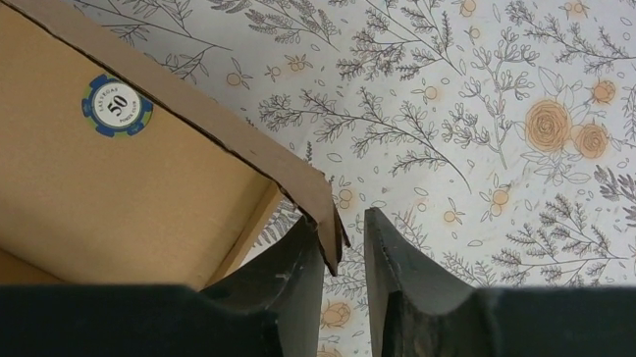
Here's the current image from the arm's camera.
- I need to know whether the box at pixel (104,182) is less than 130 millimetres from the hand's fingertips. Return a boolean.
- false
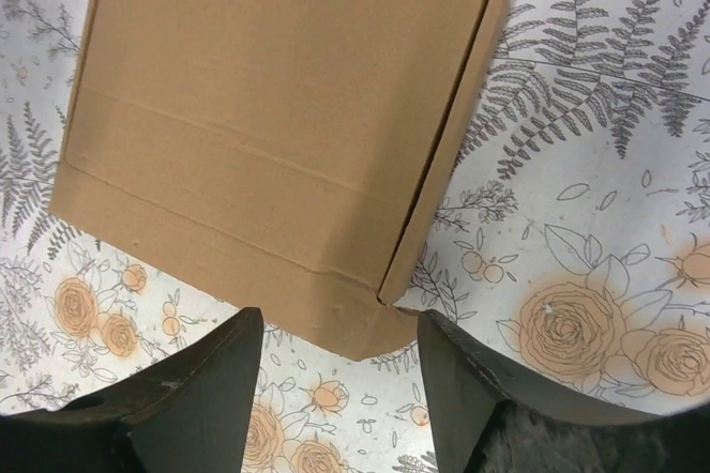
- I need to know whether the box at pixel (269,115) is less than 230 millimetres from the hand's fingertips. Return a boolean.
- true
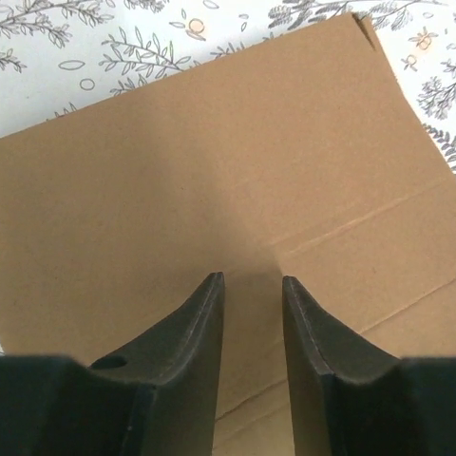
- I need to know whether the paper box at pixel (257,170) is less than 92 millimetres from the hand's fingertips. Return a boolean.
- true
